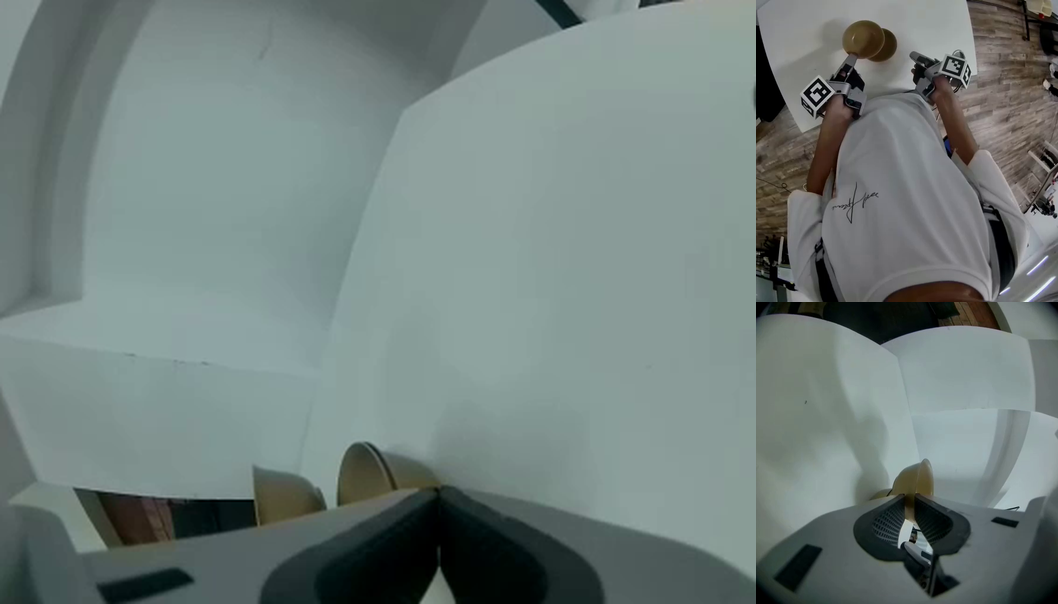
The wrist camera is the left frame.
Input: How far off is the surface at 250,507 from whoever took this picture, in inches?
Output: 26.4
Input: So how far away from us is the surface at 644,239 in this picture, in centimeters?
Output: 9.1
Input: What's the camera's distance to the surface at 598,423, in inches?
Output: 3.6
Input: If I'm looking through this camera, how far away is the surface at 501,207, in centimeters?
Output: 18.3
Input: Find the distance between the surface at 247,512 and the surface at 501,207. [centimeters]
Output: 94.5
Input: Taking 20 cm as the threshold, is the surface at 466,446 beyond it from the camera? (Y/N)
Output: N.
